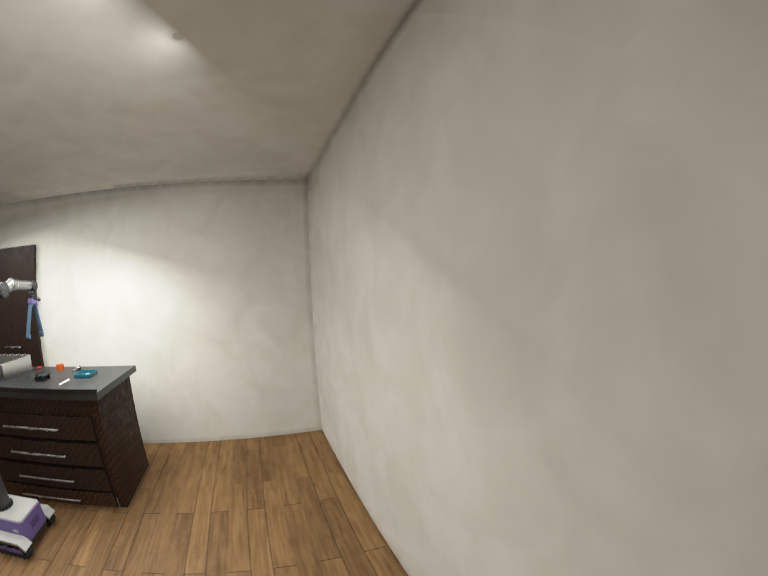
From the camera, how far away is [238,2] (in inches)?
35.81

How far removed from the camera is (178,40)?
1.033 m

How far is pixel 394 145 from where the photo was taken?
1315mm

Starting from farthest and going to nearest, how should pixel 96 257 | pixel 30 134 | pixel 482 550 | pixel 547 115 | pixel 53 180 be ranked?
pixel 96 257 > pixel 53 180 > pixel 30 134 > pixel 482 550 > pixel 547 115

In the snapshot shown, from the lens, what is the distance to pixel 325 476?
8.163 ft

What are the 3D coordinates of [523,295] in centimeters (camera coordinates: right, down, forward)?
(30.0, 1.6, 71.7)

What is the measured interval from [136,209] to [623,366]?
3712 mm

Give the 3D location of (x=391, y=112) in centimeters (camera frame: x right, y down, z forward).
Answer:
(3.1, -71.9, 132.1)

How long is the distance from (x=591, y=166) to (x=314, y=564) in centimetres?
211.0

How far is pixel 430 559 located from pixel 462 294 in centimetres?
114.2

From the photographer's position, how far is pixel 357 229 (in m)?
1.832

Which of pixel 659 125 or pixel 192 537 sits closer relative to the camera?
pixel 659 125

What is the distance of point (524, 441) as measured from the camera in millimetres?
710

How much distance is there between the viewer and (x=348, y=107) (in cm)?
191.1

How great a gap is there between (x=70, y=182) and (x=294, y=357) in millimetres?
2812

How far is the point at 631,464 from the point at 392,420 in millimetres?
1159

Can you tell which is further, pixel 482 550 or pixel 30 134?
pixel 30 134

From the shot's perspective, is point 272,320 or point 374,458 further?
point 272,320

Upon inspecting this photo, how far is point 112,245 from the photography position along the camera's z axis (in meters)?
2.678

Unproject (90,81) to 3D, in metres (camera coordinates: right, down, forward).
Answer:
(-1.427, -1.004, 1.073)

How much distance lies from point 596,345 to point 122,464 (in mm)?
2878

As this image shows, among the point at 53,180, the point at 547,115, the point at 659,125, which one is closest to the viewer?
the point at 659,125

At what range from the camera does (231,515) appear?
1.872 m
